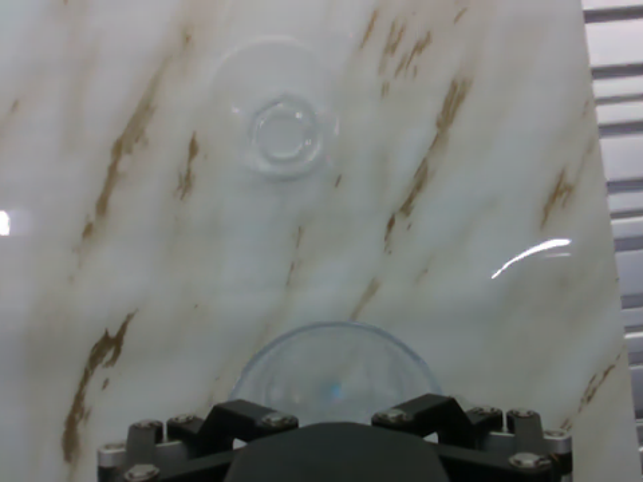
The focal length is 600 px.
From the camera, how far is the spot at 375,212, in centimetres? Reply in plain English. The camera is separated from the spot at 375,212 by 41.5 cm.
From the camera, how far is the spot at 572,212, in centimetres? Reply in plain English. The camera is separated from the spot at 572,212 by 41.4 cm.
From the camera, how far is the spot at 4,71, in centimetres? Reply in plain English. The camera is separated from the spot at 4,71 by 41.7 cm.
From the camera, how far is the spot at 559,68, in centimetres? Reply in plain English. The camera is separated from the spot at 559,68 by 41.3 cm.
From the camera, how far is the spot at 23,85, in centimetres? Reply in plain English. The camera is separated from the spot at 23,85 by 41.7 cm.
